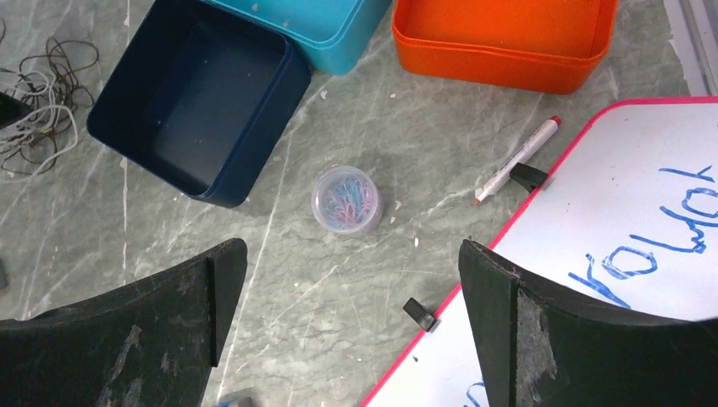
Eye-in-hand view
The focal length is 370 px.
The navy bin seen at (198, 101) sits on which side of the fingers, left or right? Relative to the end effector, the navy bin falls on the left.
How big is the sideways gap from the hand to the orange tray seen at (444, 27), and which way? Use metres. To line the gripper up with the orange tray, it needs to move 0.087 m right.
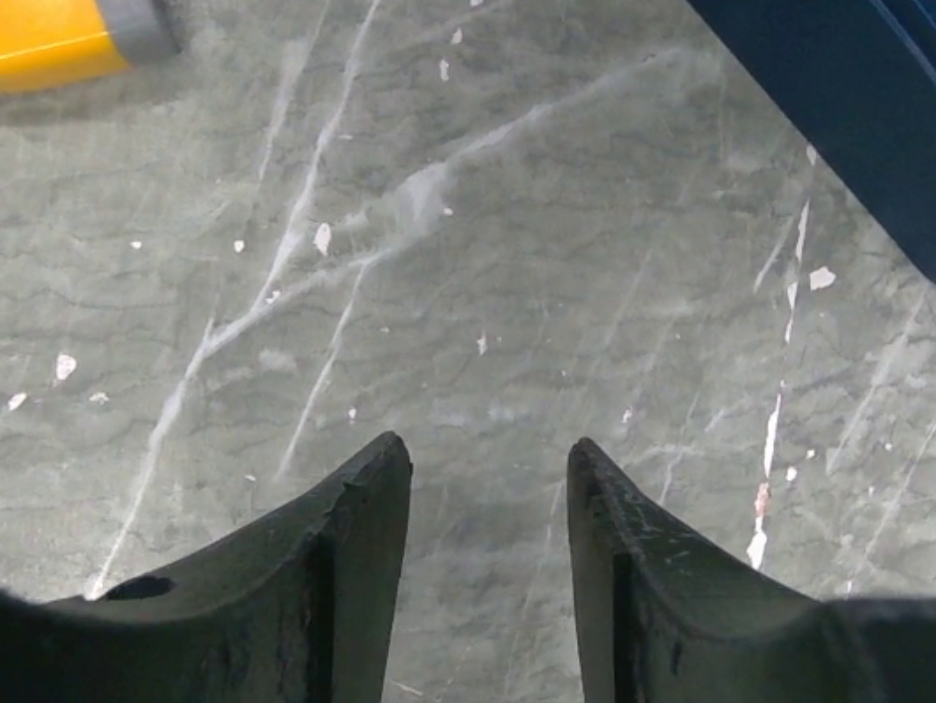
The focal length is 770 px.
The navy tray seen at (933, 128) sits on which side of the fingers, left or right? Relative to the end effector, the navy tray falls on the right.
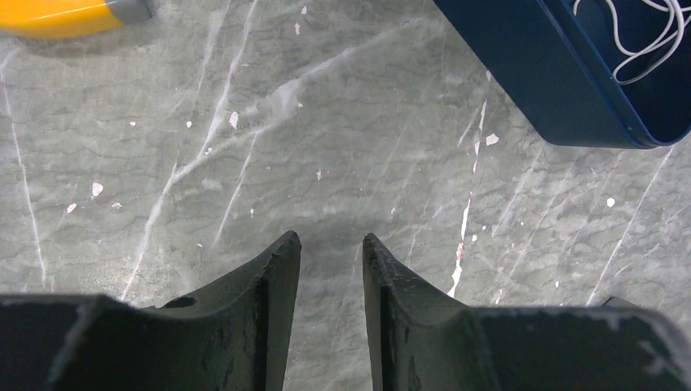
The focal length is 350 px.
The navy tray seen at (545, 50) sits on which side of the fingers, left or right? Relative to the end effector, the navy tray falls on the right.
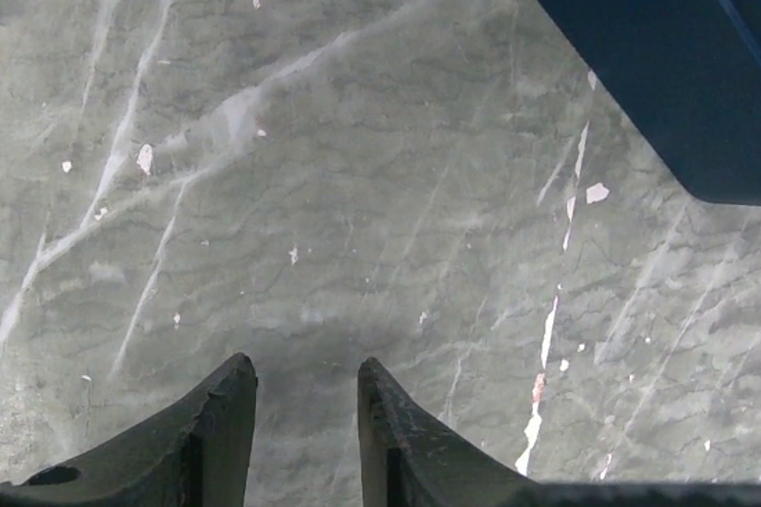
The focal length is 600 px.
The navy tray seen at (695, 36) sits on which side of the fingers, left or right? Relative to the end effector, the navy tray falls on the right.
